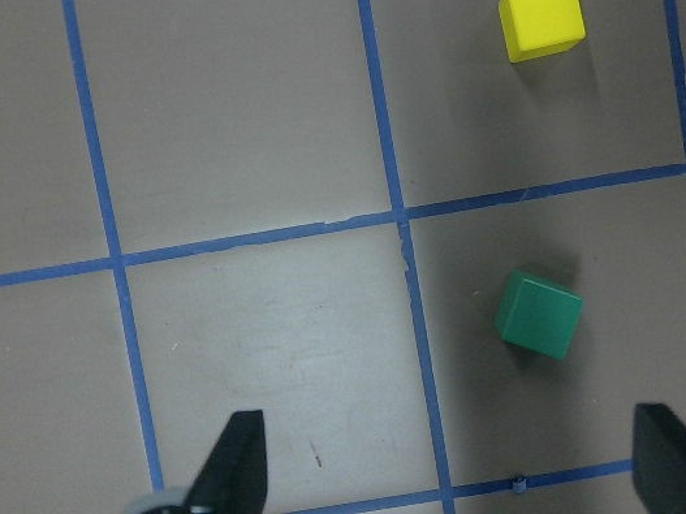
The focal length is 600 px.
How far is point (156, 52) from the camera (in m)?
0.49
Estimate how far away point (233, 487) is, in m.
0.12
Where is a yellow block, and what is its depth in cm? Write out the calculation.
Location: (540, 12)
Edge pixels: (503, 25), (580, 7)
Apparent size = sqrt((580 - 503)^2 + (25 - 7)^2) = 79 px
Real size ≈ 5.7 cm
Distance from the camera = focal length * real size / apparent size = 600 * 5.7 / 79 = 43.3 cm
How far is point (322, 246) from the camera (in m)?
0.50
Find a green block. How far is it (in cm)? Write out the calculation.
Location: (538, 318)
Edge pixels: (501, 302), (575, 326)
Apparent size = sqrt((575 - 501)^2 + (326 - 302)^2) = 78 px
Real size ≈ 5.7 cm
Distance from the camera = focal length * real size / apparent size = 600 * 5.7 / 78 = 43.8 cm
